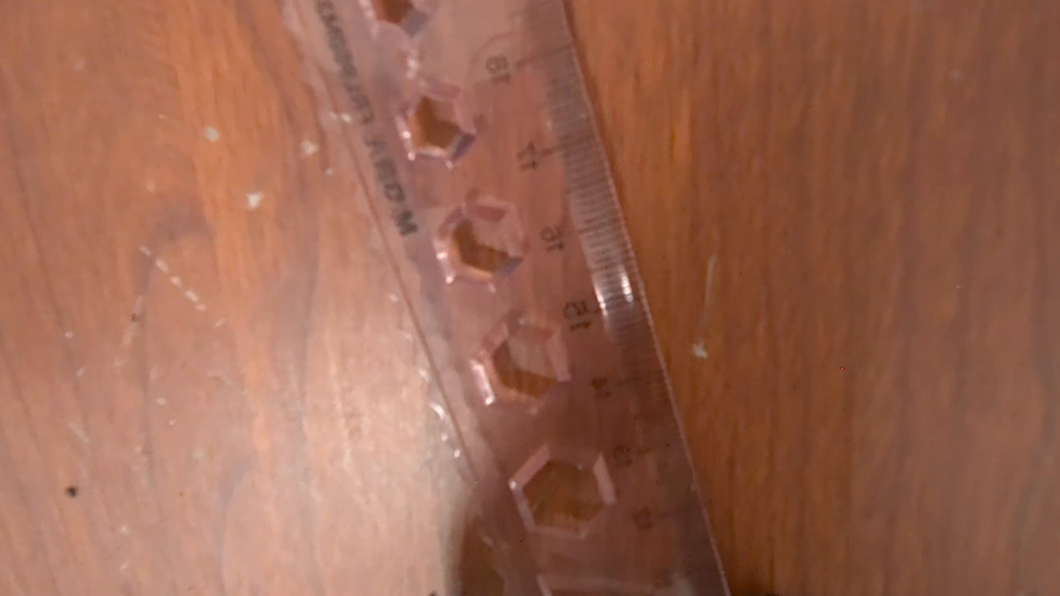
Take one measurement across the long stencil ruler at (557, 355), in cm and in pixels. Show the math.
Actual size ~ 3.2 cm
Endpoints: (437, 402), (649, 320)
Size in pixels = sqrt((649 - 437)**2 + (402 - 320)**2) = 227 px
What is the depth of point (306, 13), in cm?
7.8
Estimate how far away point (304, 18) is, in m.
0.078
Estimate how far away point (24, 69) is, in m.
0.085
